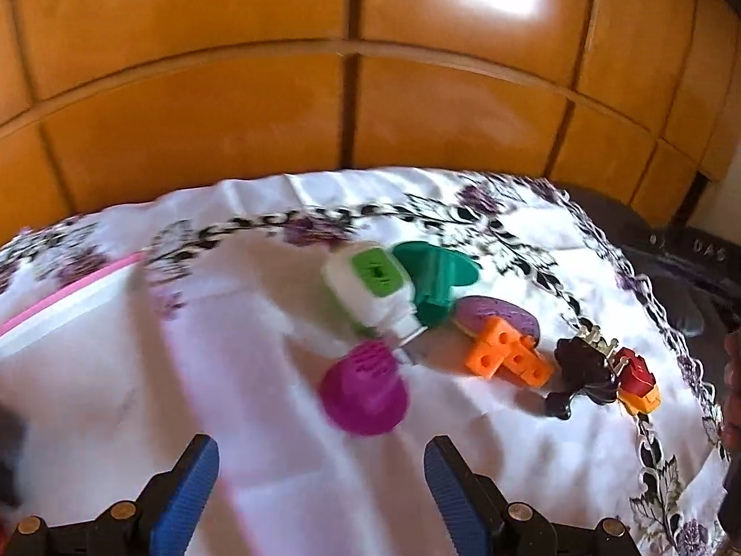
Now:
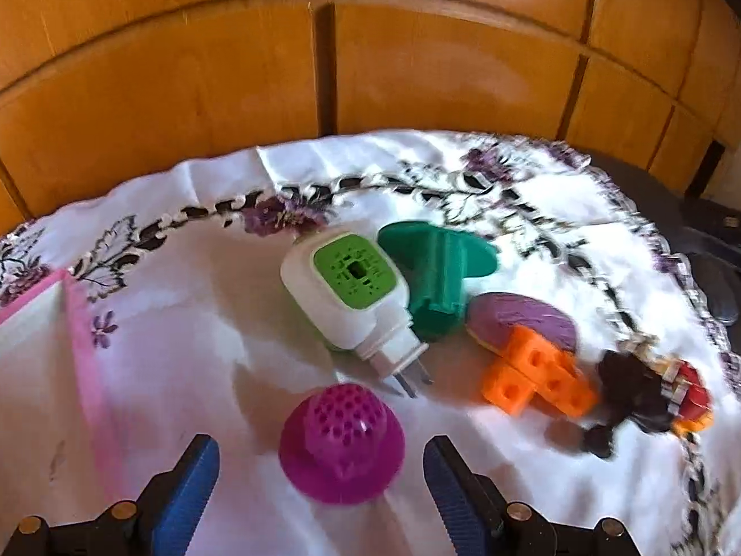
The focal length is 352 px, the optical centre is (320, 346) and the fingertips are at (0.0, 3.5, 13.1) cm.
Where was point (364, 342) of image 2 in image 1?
[381, 322]
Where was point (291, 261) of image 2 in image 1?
[332, 263]
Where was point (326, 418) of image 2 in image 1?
[355, 373]
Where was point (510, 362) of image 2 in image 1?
[484, 339]
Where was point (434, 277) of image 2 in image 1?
[431, 281]
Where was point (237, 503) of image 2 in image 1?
[283, 433]
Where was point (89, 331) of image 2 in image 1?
[155, 307]
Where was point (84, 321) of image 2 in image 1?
[151, 299]
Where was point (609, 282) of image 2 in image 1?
[573, 295]
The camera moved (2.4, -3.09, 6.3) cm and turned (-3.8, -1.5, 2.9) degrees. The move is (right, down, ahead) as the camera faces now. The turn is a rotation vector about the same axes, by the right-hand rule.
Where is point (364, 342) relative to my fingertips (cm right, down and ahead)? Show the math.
Match in image 1: (381, 322)
Lens distortion: small
Corrected for the turn = (381, 322) rotated by (3.8, 1.5, -2.9) degrees = (389, 295)
Parallax in y = 295 - 342 = -47 px
Pixels from centre = 295 - 346 = -51 px
Depth = (focal length * move down - pixels from centre * move ahead) / parallax = (352 * (-3.09) - (-51) * 6.3) / (-47) = (-1087.68 - (-321.3)) / (-47) = -766.38 / (-47) = 16.3 cm
Right of the camera = (x - centre x) * depth / focal length = (364 - 320) * 16.3 / 352 = 2.0 cm
Down from the camera = (y - centre y) * depth / focal length = (342 - 346) * 16.3 / 352 = -0.2 cm
From the fingertips = (right, down, depth) - fingertips = (2.0, -0.2, 16.3) - (0.0, 3.5, 13.1) = (2.0, -3.7, 3.2) cm
If I closed now, would that point be between the fingertips? no
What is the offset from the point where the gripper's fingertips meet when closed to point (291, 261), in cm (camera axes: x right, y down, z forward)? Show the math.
Match in image 1: (332, 263)
Lens distortion: small
Corrected for the turn = (332, 263) rotated by (3.8, 1.5, -2.9) degrees = (337, 237)
Parallax in x = 337 - 291 = 46 px
Pixels from centre = 337 - 320 = 17 px
Depth = (focal length * move right - pixels from centre * move ahead) / parallax = (352 * 2.4 - 17 * 6.3) / 46 = (844.8 - 107.1) / 46 = 737.7 / 46 = 16.0 cm
Right of the camera = (x - centre x) * depth / focal length = (291 - 320) * 16.0 / 352 = -1.3 cm
Down from the camera = (y - centre y) * depth / focal length = (261 - 346) * 16.0 / 352 = -3.9 cm
From the fingertips = (right, down, depth) - fingertips = (-1.3, -3.9, 16.0) - (0.0, 3.5, 13.1) = (-1.3, -7.4, 2.9) cm
If I closed now, would that point be between the fingertips? no
